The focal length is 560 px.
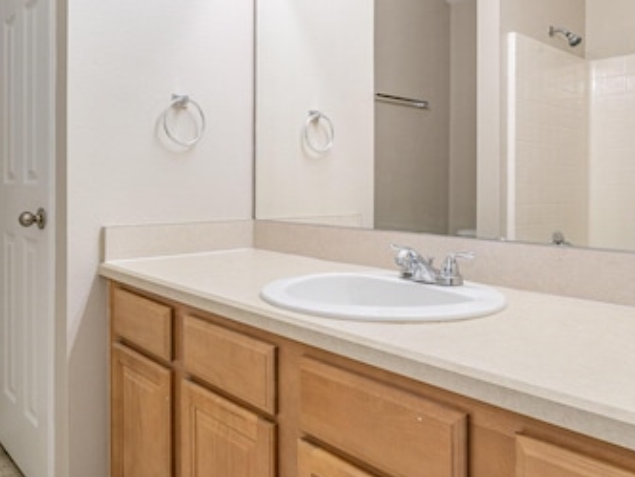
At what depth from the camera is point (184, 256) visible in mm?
1720

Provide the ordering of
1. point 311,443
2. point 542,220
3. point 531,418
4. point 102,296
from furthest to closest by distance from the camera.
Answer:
point 102,296
point 542,220
point 311,443
point 531,418

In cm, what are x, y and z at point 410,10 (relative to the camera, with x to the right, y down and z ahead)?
(26, -63, 154)

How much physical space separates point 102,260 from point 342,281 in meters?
0.68

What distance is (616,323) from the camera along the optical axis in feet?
3.39

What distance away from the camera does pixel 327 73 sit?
70.1 inches

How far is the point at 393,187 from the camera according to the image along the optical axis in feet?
5.32

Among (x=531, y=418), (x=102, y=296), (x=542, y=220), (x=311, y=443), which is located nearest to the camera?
(x=531, y=418)

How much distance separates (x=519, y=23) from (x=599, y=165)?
0.38 meters

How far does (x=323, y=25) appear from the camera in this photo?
1.77m

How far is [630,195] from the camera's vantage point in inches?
45.9

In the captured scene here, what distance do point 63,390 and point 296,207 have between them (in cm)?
87

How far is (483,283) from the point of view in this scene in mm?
1372

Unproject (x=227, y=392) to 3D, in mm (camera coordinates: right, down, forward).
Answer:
(-190, 312, 1191)

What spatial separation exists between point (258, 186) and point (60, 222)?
2.21 ft

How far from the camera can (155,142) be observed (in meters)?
1.65

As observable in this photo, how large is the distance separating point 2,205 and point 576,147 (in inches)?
73.3

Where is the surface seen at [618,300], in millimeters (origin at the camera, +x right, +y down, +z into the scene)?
(572, 112, 1176)

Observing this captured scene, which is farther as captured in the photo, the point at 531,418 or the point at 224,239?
the point at 224,239

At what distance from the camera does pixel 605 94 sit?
3.86 feet

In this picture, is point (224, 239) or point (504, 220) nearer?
point (504, 220)

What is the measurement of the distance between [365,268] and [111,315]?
2.37 ft

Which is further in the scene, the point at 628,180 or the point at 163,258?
the point at 163,258
